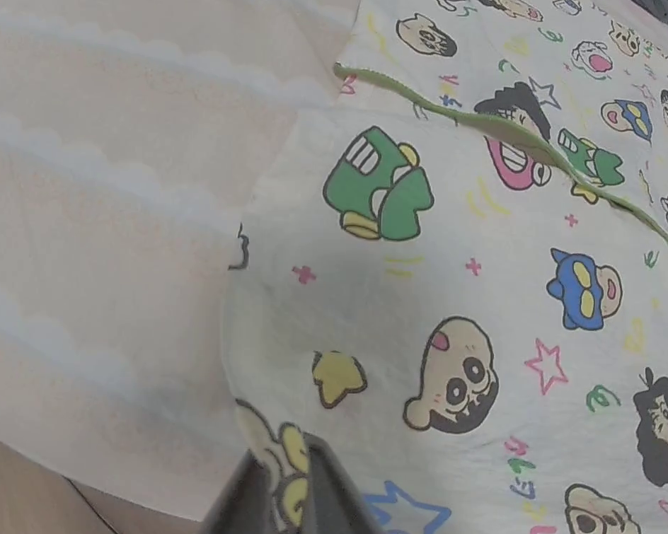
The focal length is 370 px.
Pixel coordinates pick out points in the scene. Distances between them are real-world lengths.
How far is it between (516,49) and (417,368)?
0.228 meters

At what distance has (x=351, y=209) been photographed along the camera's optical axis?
0.456 feet

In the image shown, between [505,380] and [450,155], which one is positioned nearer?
[505,380]

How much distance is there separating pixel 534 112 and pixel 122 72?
228mm

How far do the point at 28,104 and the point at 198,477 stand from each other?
0.666 feet

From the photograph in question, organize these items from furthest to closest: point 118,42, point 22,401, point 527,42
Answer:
1. point 527,42
2. point 118,42
3. point 22,401

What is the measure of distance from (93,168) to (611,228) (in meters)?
0.266

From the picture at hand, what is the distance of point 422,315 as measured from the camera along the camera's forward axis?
0.138 metres

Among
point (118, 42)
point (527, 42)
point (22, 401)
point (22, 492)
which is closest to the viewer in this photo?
point (22, 401)

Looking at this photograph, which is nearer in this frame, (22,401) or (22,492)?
(22,401)

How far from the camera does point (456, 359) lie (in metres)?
0.137

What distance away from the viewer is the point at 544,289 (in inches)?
6.39

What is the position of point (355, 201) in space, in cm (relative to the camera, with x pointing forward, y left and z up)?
(14.0, -0.8, 2.5)

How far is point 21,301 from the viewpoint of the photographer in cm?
12.2

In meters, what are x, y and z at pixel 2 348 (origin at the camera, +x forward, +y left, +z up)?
(0.118, 0.141, -0.037)

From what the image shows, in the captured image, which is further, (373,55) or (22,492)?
(22,492)

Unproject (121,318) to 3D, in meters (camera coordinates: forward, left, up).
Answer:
(0.130, 0.083, -0.021)

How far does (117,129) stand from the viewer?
0.150 metres

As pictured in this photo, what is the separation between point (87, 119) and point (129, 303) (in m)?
0.097

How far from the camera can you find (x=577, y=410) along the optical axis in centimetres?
14.4

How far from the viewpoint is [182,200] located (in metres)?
0.147

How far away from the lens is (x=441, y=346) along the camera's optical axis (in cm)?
13.7
